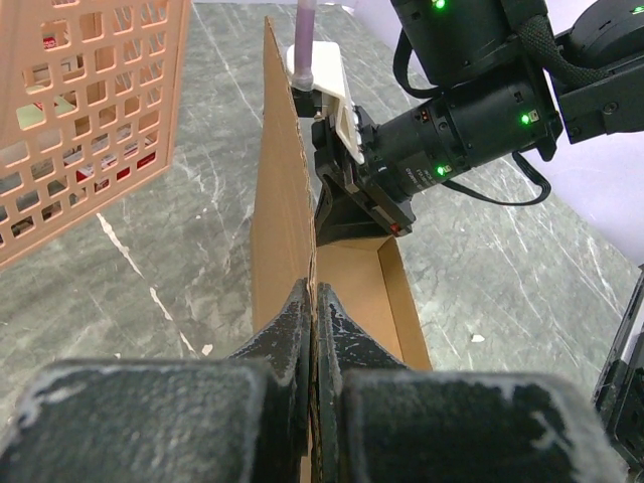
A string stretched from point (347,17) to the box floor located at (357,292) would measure 0.611 metres.
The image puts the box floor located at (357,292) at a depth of 0.359 metres.
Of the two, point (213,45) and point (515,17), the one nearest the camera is point (515,17).
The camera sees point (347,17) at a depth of 0.744 metres.
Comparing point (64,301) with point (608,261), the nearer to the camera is point (64,301).
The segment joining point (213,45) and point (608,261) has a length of 0.630 metres.
